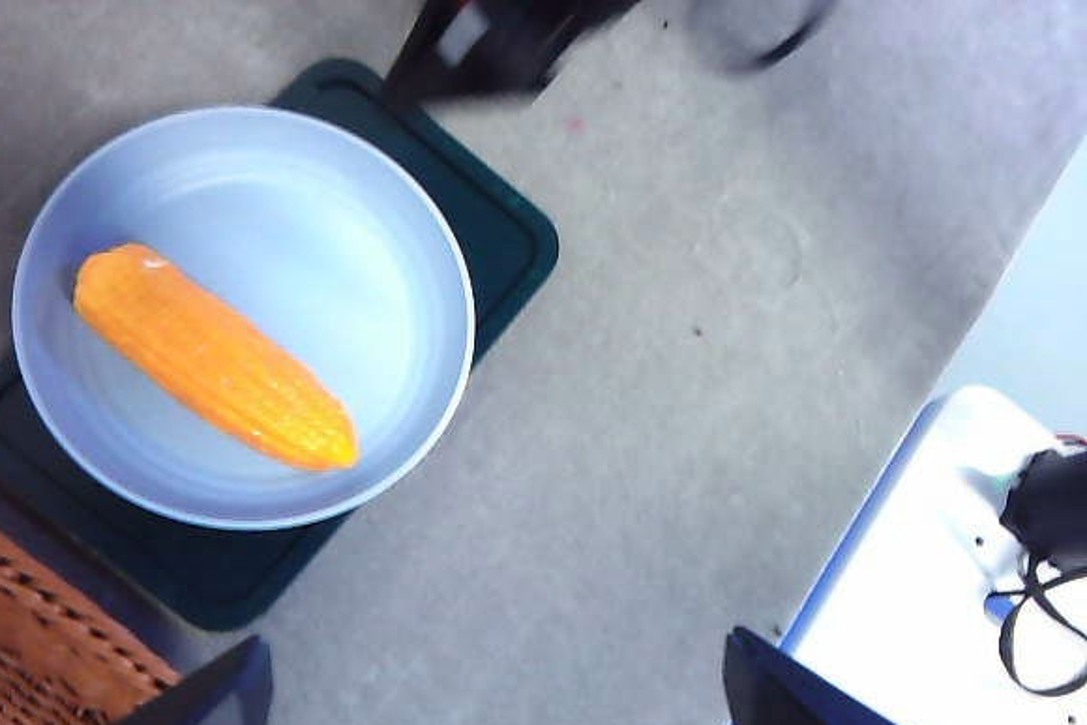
For it to be horizontally centred in the picture, the yellow-orange corn would have to travel to the right.
direction to move the flat black tray seen at [506, 225] to reach the yellow-orange corn, left or right: left
The vertical direction in the picture that takes the yellow-orange corn to the flat black tray seen at [506, 225] is up.
Centring the light-blue plate seen at [358, 225] horizontally in the photo means moving it to the right.
The yellow-orange corn is the target; the vertical direction the light-blue plate seen at [358, 225] needs to travel in the image is down.
